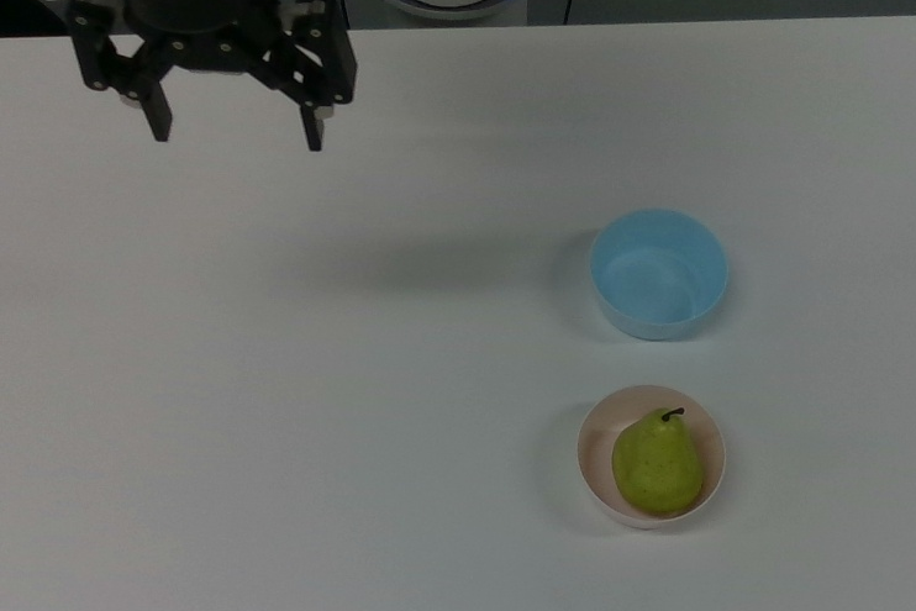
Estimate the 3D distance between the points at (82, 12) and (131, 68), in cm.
5.2
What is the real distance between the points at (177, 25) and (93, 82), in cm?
10.3
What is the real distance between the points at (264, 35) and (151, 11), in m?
0.06
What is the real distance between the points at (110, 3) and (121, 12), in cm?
0.7
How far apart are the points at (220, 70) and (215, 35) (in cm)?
2.7
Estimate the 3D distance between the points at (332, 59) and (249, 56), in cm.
4.4
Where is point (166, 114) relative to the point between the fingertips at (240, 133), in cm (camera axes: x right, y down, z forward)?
-4.3, -1.0, -0.9
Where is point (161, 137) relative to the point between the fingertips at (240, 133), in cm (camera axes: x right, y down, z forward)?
-4.6, 0.5, -0.9
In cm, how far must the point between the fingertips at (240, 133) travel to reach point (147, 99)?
5.8
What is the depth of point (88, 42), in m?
0.60
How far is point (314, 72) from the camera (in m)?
0.64
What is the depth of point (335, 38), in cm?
60.9
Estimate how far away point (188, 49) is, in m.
0.60
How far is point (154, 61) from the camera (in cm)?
60.6
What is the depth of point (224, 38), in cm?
58.9
